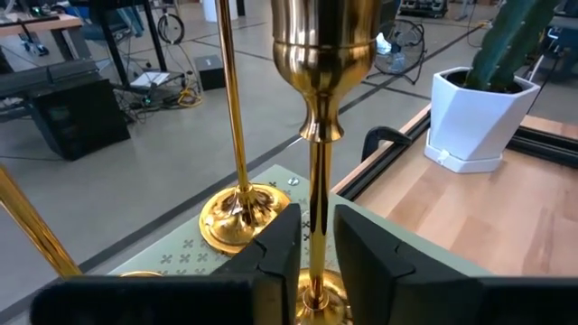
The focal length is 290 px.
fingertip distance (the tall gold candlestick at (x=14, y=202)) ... 0.10 m
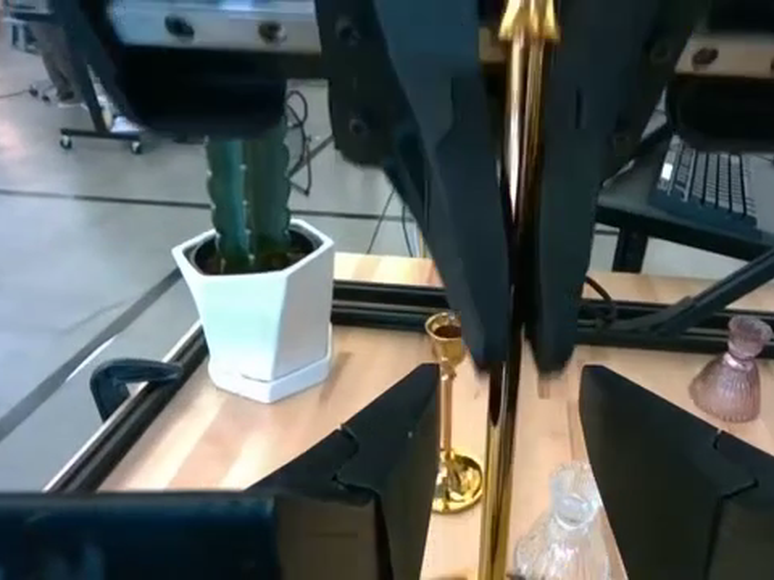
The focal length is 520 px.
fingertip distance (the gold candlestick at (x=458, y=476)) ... 0.35 m
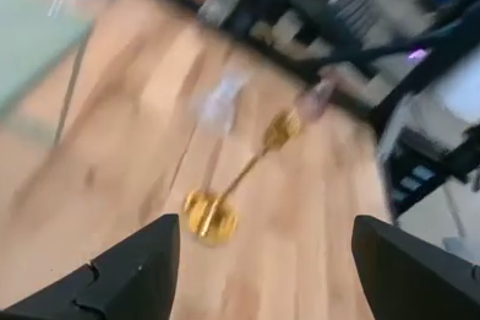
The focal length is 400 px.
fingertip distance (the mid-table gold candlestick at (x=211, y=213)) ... 0.32 m
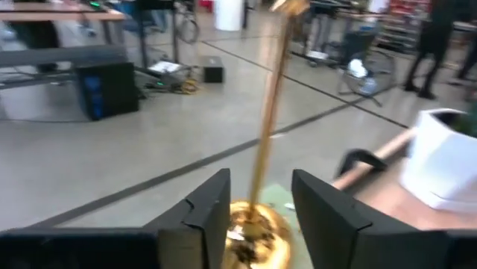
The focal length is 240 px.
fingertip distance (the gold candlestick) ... 0.06 m
